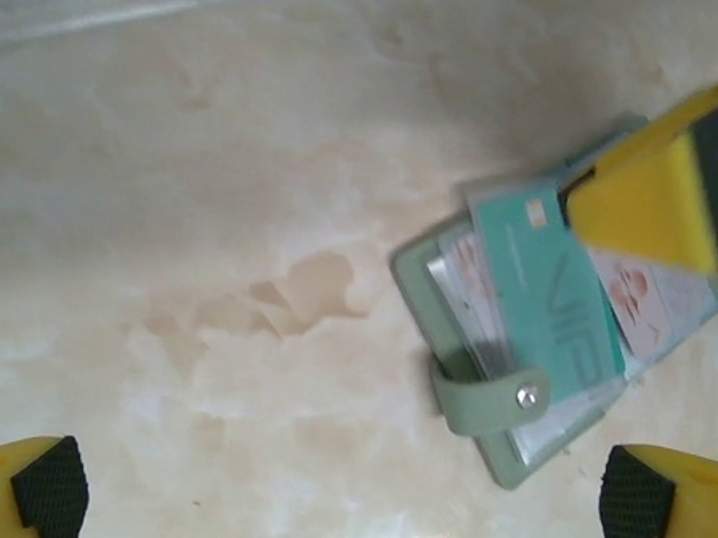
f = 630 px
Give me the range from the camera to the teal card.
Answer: 258 millimeters.
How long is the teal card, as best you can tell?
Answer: 89 millimeters.
